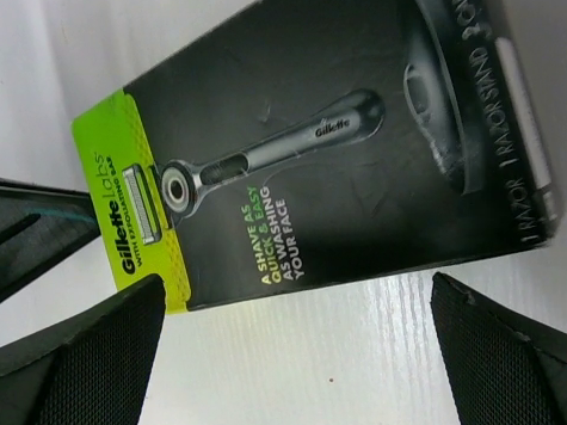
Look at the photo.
From where the picture was taken, the spot at pixel (438, 318) is about fourteen centimetres away.
In the real scene, the spot at pixel (438, 318) and the spot at pixel (51, 11) are separated by thirty centimetres, point to point.
The spot at pixel (275, 399) lies at roughly twenty-four centimetres from the camera.
In camera coordinates, the spot at pixel (522, 410) has a depth of nine centimetres.
The spot at pixel (318, 183) lies at roughly fifteen centimetres from the camera.
The z-distance from the camera to the spot at pixel (158, 297) is fourteen centimetres.
